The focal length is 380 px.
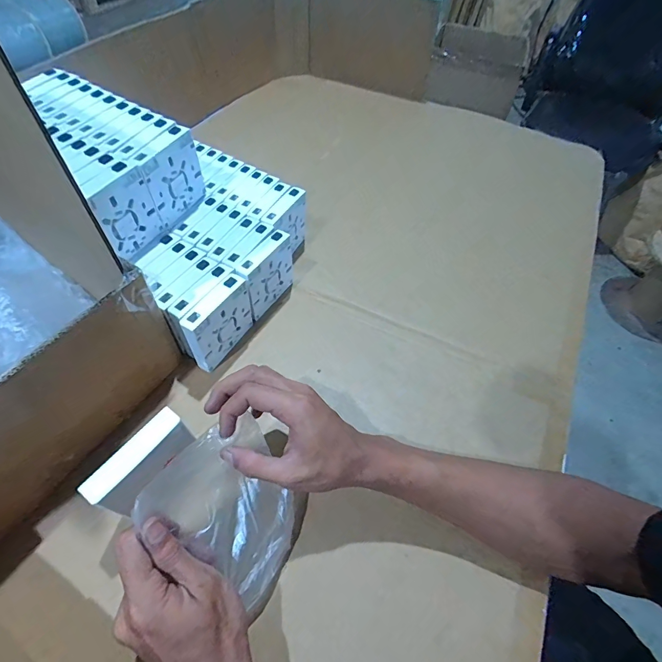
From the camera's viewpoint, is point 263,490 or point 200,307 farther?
point 200,307

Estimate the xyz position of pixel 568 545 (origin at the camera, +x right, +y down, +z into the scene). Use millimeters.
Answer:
(193, 175, 309)

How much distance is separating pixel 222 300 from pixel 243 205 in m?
0.166

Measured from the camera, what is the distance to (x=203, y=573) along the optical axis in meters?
0.270

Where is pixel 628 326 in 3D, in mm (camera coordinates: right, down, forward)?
(1302, -21, 1662)

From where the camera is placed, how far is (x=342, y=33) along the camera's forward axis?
856mm

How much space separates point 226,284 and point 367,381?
0.654ft

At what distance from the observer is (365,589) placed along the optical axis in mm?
336

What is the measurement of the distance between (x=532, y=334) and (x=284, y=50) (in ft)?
2.933

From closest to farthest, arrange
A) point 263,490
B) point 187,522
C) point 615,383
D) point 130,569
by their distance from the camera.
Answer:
point 130,569 → point 187,522 → point 263,490 → point 615,383

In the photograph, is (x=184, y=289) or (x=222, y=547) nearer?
(x=222, y=547)

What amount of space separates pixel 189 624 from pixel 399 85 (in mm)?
1007

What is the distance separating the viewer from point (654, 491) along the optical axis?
1189 mm

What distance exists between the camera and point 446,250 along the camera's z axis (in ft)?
3.094

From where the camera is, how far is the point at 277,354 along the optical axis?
18.08 inches

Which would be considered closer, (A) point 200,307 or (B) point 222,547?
(B) point 222,547

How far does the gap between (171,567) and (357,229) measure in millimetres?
956

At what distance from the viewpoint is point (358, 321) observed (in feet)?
1.674

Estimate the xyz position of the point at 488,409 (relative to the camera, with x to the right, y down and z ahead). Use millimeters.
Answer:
(185, 91, 445)

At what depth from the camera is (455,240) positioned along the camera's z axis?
0.912 m

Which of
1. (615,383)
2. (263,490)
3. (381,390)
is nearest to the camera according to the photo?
(263,490)

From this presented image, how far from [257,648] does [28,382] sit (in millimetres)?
274

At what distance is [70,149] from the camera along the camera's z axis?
0.404 m
